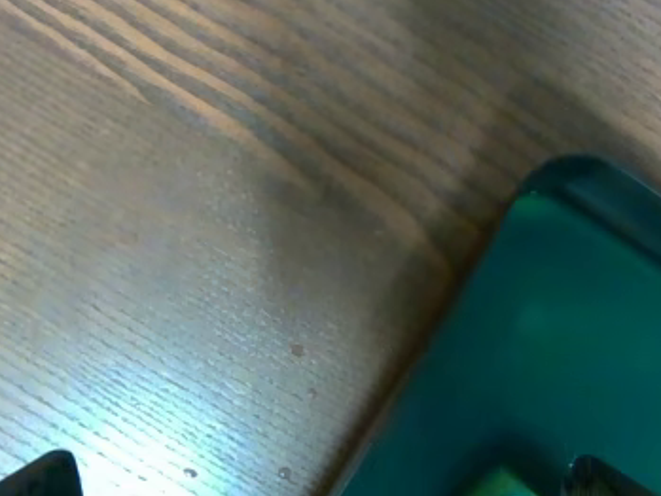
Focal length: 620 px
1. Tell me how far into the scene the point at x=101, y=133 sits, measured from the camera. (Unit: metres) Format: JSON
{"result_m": 0.240}
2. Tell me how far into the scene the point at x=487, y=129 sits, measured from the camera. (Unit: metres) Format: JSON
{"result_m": 0.255}
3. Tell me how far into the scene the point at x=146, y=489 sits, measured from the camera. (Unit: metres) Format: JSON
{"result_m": 0.231}
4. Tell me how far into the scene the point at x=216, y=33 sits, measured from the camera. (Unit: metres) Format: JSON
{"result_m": 0.247}
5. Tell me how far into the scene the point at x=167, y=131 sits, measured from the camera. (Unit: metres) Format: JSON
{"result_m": 0.242}
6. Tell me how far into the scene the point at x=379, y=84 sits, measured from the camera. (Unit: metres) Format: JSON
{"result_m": 0.252}
